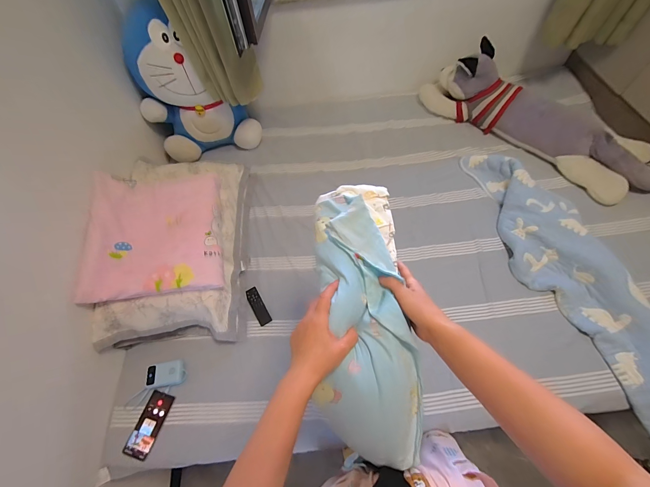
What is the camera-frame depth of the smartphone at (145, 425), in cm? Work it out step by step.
Edge pixels: (165, 393), (132, 458)
Real span across the line of sight ~ 21.3 cm
Span in the image = sqrt((165 - 132)**2 + (458 - 393)**2) = 73 px
Focal length ~ 290 px
Distance from the camera = focal length * real span / span in the image = 290 * 21.3 / 73 = 84.6 cm
